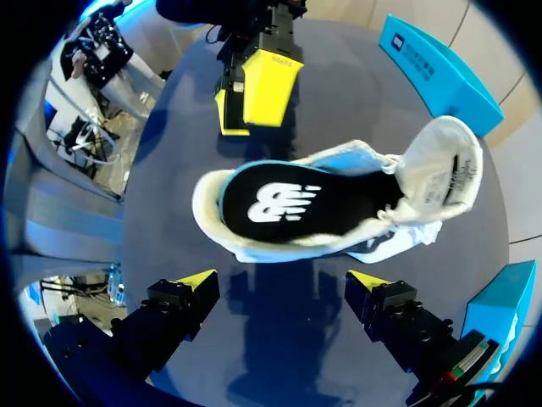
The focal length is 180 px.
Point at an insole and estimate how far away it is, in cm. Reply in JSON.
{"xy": [273, 201], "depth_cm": 12.7}
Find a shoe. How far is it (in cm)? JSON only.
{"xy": [323, 203], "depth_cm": 14.3}
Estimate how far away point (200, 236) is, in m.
0.213
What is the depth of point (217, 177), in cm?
10.6
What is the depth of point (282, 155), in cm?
23.5
